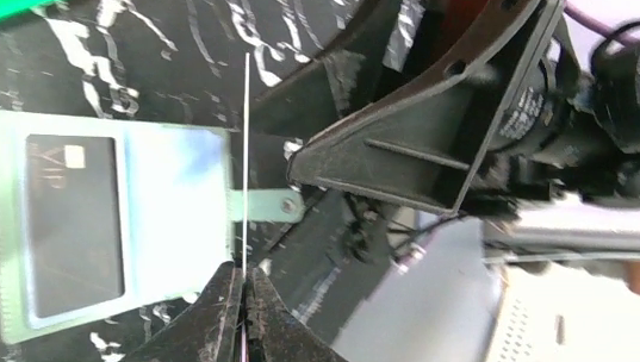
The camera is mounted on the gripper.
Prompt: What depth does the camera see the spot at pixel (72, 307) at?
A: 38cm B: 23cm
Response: B

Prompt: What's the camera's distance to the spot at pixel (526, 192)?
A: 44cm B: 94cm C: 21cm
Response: A

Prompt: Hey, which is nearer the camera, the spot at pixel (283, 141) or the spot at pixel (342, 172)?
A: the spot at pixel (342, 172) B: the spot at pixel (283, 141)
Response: A

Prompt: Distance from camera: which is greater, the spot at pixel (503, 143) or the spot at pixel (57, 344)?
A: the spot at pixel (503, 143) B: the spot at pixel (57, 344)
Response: A

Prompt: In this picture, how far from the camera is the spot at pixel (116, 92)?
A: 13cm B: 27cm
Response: B

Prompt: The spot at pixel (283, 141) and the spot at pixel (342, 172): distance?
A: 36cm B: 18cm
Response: B

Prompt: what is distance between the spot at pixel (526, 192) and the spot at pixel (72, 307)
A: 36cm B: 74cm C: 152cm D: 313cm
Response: A

